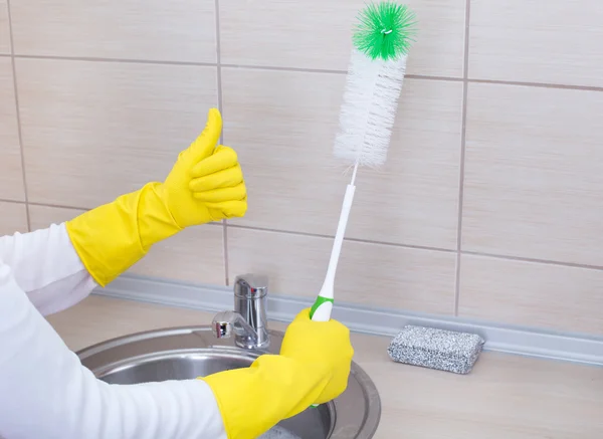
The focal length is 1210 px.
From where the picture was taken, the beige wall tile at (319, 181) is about 1.70 metres away.
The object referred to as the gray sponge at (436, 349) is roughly 0.12 metres long.
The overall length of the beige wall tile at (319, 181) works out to 0.34 metres.
